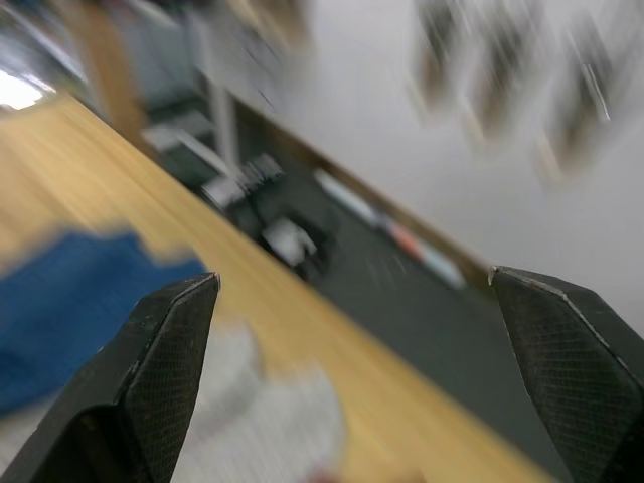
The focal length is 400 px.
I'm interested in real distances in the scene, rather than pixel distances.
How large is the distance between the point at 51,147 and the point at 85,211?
0.154 meters

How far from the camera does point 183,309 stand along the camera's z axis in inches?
3.19

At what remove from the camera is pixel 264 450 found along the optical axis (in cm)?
24.4

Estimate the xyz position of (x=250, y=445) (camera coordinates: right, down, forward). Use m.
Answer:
(-0.047, 0.130, 0.246)

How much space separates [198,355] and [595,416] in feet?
0.261

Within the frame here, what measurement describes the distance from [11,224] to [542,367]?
46.3cm

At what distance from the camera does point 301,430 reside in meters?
0.255

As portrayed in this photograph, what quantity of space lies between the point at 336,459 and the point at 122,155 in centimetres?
42.0

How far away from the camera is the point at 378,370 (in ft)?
0.975

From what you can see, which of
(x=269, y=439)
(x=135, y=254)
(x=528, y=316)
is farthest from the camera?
(x=135, y=254)

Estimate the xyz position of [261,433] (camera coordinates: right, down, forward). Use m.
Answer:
(-0.041, 0.125, 0.251)

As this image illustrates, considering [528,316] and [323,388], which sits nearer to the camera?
[528,316]

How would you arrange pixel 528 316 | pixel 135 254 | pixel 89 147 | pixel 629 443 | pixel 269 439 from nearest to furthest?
pixel 629 443, pixel 528 316, pixel 269 439, pixel 135 254, pixel 89 147

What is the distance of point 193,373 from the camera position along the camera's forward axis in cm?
8.7

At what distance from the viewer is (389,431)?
26.6 cm

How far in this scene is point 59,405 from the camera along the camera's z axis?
5.8 centimetres

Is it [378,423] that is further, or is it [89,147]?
[89,147]

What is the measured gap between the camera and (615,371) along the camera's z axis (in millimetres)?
61

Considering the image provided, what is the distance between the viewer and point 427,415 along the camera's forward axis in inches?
10.86

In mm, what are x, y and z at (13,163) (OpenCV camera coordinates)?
(-366, -90, 453)

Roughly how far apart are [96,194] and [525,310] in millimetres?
446

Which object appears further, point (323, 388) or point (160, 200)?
point (160, 200)

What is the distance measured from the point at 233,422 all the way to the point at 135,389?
21.9cm
